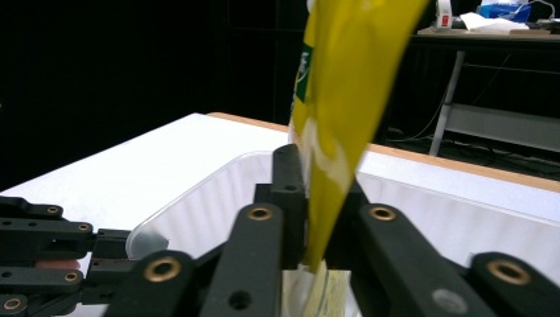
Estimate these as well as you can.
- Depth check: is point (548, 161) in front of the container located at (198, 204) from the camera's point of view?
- No.
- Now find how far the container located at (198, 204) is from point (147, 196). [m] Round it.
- 0.18 metres.
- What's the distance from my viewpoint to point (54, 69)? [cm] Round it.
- 94 centimetres.
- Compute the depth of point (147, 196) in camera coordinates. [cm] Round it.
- 34 centimetres.
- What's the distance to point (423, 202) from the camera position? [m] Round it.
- 0.20 metres.
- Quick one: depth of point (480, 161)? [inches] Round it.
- 67 inches.
